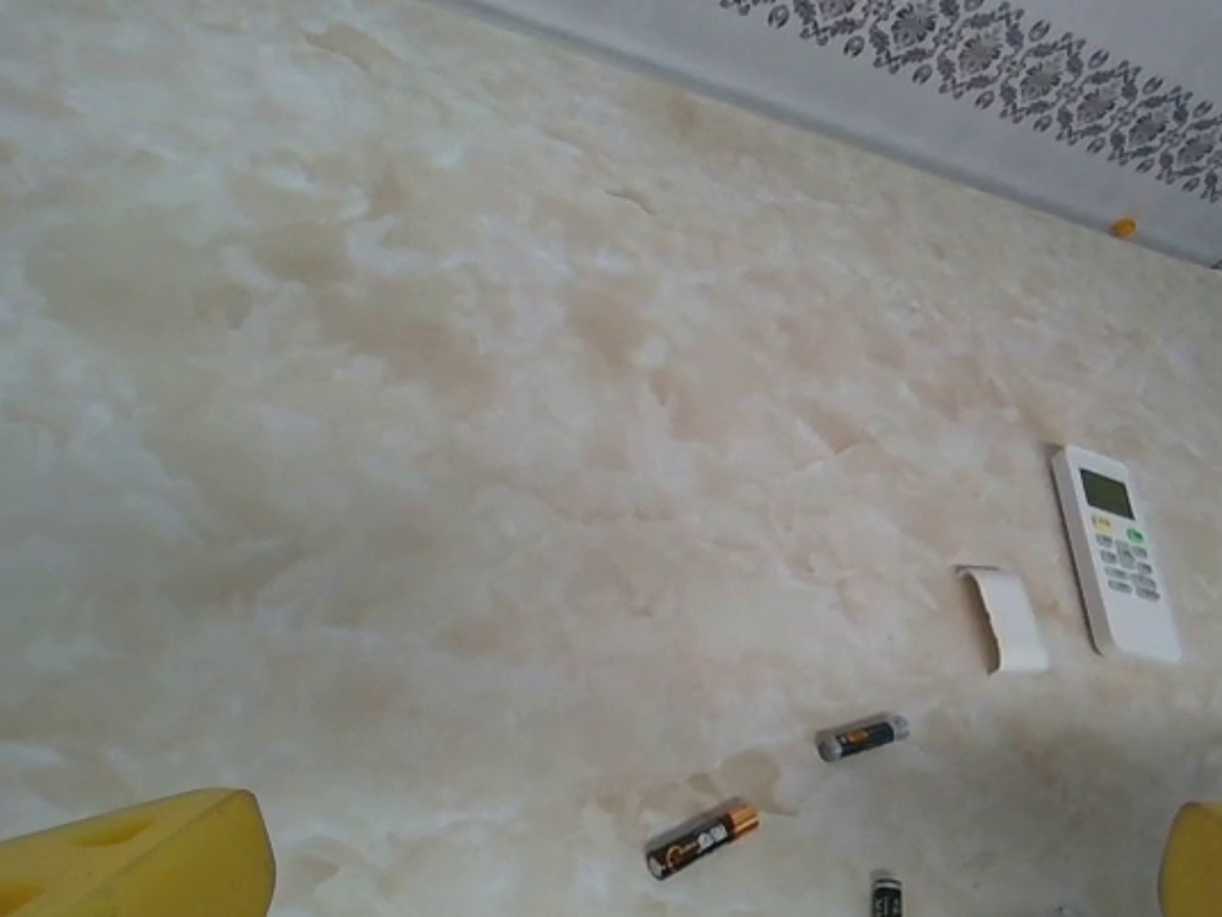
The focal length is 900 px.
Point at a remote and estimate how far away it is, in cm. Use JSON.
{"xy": [1122, 585], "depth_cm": 48.1}
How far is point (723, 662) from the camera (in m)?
0.362
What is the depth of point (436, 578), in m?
0.325
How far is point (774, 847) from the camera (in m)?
0.331
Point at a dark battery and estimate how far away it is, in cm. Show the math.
Location: (732, 820)
Opposite edges: (647, 866), (753, 807)
Apparent size = √((753 − 647)² + (866 − 807)²) = 121 px
Real size ≈ 4.5 cm
Depth = focal length × real size ÷ apparent size = 900 × 4.5 ÷ 121 = 33.5 cm
